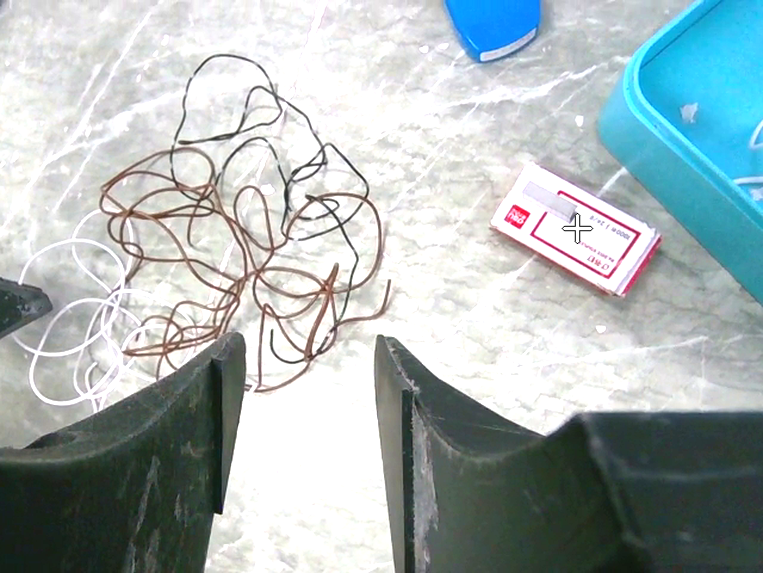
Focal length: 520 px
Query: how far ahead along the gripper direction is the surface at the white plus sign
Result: approx. 10.2 centimetres
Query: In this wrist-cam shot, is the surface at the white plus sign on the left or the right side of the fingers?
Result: right
